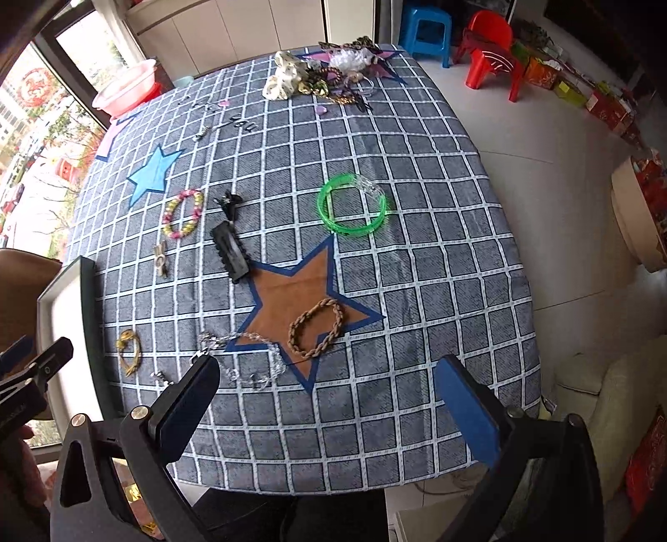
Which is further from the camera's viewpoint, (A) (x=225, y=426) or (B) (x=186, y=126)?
(B) (x=186, y=126)

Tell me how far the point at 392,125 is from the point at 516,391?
1.259 ft

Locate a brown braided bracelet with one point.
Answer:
[316,327]

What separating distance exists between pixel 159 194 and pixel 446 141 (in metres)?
0.431

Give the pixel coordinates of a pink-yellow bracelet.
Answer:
[182,212]

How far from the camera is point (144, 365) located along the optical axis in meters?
0.256

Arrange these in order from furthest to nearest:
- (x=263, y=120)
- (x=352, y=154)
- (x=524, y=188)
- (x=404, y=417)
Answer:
(x=524, y=188) > (x=263, y=120) > (x=352, y=154) > (x=404, y=417)

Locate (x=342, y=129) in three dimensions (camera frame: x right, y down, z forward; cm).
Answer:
(2.3, -21.6, 30.9)

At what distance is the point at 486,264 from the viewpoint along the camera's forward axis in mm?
253

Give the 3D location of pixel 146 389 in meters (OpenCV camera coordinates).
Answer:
(-0.231, 0.134, 0.248)

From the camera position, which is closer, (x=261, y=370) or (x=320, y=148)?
(x=261, y=370)

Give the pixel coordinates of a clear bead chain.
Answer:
(246,362)

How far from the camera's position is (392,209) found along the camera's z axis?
0.277 metres

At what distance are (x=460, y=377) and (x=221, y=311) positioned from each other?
0.245m

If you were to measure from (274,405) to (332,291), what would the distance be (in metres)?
0.132

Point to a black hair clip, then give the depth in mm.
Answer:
(230, 252), 275 mm

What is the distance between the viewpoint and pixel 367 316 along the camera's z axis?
9.93 inches

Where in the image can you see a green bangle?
(352, 204)

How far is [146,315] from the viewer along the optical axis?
10.61 inches

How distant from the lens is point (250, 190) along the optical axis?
297mm

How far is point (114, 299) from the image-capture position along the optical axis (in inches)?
11.02

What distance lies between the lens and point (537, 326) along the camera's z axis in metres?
0.739
